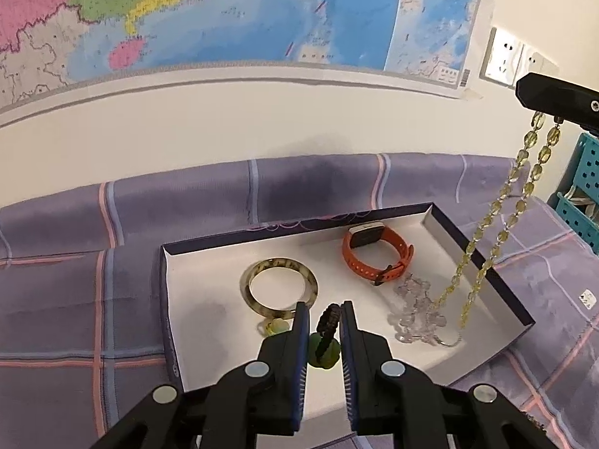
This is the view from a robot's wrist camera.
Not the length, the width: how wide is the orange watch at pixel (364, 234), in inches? Roughly 2.6 in.
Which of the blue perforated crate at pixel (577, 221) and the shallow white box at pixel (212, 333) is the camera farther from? The blue perforated crate.
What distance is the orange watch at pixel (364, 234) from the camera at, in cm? Roughly 29.8 cm.
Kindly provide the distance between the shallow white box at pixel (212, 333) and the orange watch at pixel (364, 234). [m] Roughly 0.171 m.
